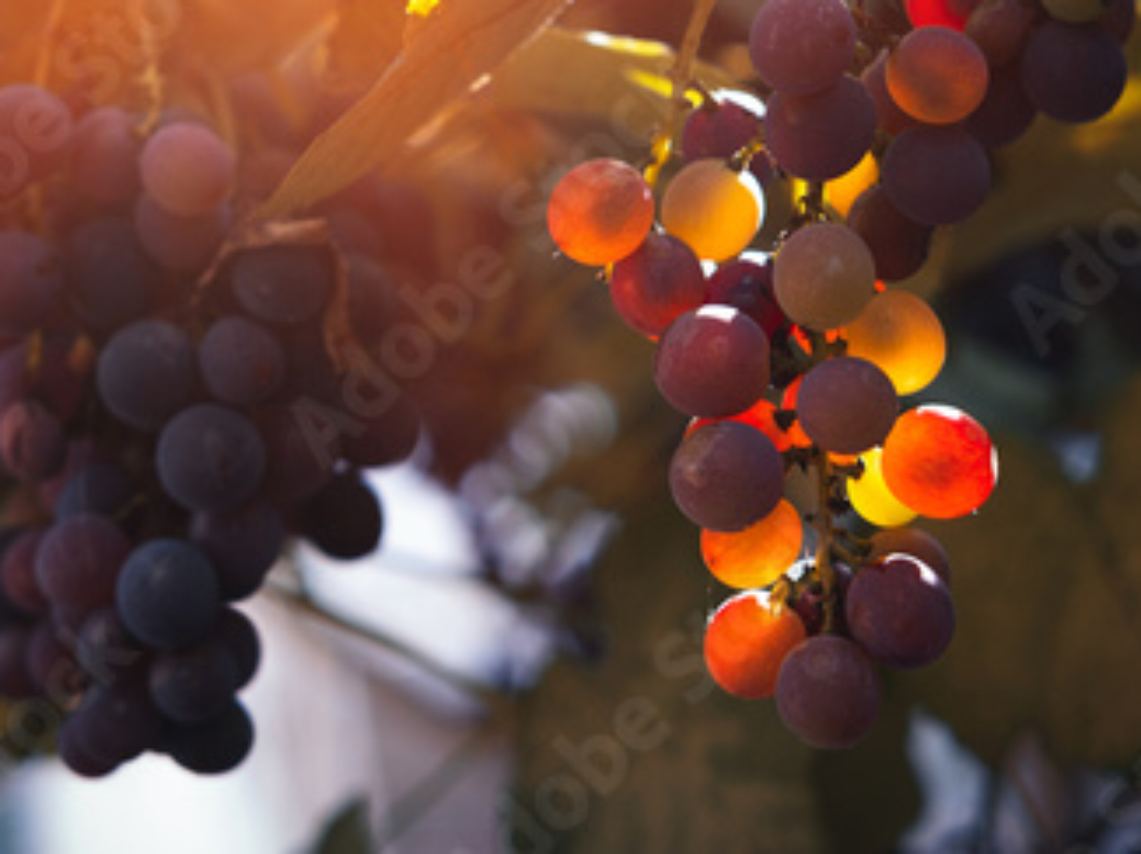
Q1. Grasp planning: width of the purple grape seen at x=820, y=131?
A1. 0.016 metres

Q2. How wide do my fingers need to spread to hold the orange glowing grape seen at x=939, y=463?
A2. 0.016 metres

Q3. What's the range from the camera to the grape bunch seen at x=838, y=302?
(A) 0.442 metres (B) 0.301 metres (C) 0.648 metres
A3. B

